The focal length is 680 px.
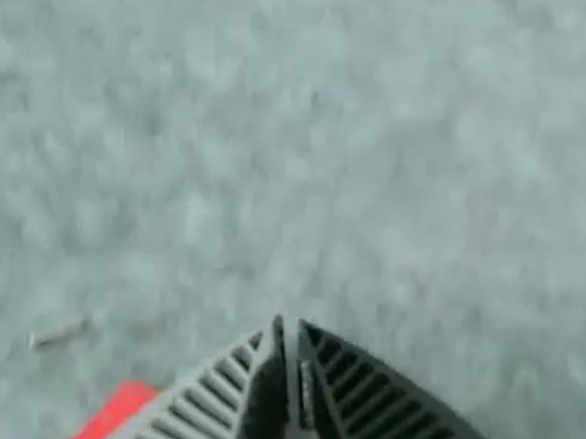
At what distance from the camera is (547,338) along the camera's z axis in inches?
5.61

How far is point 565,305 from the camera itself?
0.147 meters

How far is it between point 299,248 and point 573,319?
6.3 cm

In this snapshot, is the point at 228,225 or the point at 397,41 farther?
the point at 397,41

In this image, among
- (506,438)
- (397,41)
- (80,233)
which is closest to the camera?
(506,438)

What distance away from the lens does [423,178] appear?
165 millimetres

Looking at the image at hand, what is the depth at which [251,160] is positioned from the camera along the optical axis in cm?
16.6

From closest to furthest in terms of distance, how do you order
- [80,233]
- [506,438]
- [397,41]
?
[506,438], [80,233], [397,41]

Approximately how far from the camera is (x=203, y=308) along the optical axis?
14.5cm

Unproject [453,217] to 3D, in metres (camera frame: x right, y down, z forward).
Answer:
(0.038, 0.000, 0.159)

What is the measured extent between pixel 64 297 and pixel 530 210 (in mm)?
107

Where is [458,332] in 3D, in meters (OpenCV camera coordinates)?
(0.035, 0.024, 0.143)

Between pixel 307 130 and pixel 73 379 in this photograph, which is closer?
pixel 73 379

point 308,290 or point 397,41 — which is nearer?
point 308,290

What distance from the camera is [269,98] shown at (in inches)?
6.95

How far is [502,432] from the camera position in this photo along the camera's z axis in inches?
5.15

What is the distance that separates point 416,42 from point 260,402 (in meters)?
0.121

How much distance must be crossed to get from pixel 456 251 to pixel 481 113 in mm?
44

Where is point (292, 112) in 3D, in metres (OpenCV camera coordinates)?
(0.000, -0.027, 0.174)

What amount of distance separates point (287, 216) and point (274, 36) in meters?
0.058

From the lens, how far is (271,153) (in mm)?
167

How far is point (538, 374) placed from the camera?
0.138 m
